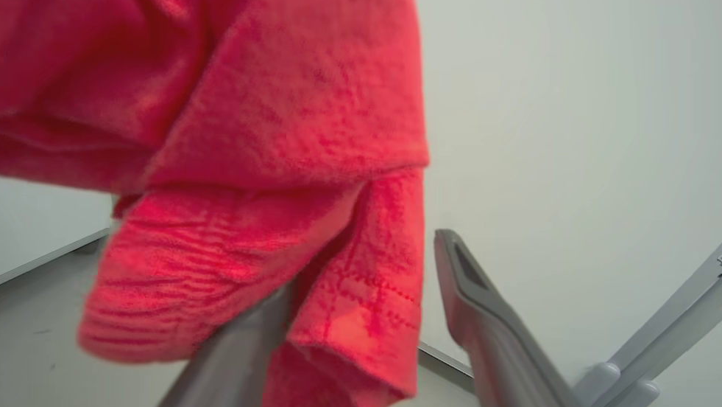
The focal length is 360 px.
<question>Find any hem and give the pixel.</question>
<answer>(327, 292)</answer>
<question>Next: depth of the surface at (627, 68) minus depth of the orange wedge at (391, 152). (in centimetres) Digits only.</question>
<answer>No orange wedge in view</answer>
